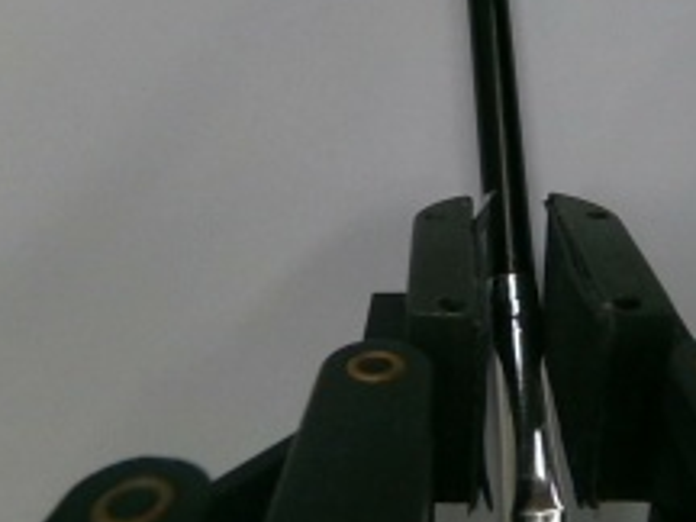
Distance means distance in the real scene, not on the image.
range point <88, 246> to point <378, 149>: 5 cm.
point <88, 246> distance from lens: 13 cm.
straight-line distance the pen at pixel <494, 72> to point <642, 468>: 7 cm.
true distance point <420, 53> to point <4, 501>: 10 cm.
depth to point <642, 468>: 7 cm.
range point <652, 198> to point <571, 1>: 4 cm.
